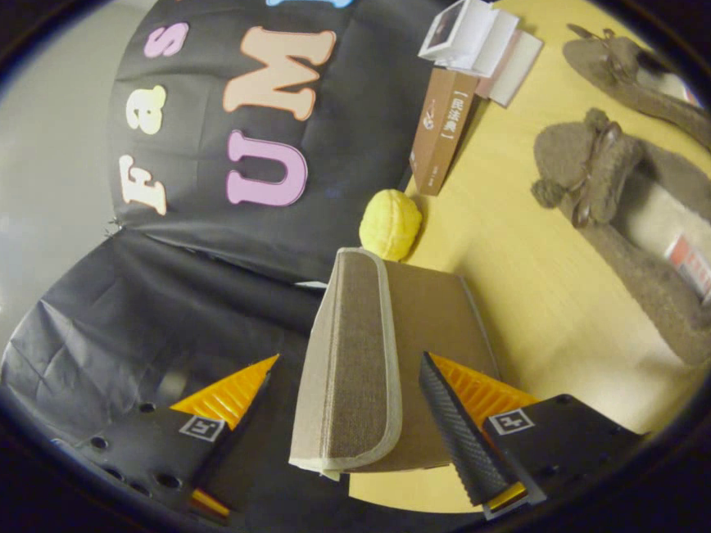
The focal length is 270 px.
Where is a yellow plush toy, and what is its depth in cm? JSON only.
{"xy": [391, 221], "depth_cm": 50.6}
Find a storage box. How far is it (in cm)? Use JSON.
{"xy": [399, 311], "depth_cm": 25.5}
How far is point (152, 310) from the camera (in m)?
0.754
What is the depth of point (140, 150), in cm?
77.1
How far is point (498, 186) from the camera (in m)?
0.317
